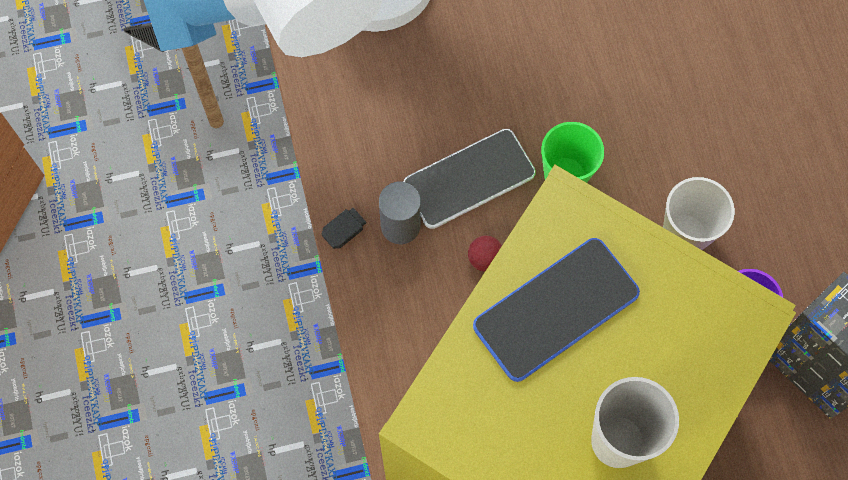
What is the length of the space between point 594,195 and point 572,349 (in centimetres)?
14.5

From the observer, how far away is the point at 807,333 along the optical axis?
1.310m

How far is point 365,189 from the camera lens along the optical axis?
1501 mm

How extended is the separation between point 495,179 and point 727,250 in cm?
27.1

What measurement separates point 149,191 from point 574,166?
120.1cm

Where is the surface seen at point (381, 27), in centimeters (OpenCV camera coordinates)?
(-5.0, -24.9, 155.2)

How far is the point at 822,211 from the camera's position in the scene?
1495mm

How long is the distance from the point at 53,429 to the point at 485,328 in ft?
4.650

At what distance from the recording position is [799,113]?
1.533 m

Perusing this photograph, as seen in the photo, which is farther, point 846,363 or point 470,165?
point 470,165

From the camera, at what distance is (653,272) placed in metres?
1.173

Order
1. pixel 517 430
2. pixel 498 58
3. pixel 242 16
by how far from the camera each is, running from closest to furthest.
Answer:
pixel 517 430
pixel 242 16
pixel 498 58

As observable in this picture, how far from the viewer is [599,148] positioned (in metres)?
1.442

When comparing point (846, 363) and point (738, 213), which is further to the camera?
point (738, 213)

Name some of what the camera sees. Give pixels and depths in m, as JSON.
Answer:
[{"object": "cylinder", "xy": [400, 212], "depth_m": 1.407}]

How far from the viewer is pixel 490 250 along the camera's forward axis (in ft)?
4.715

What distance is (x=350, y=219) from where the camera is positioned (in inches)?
58.12

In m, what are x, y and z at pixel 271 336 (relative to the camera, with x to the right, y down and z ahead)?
(-0.277, 0.175, 2.402)
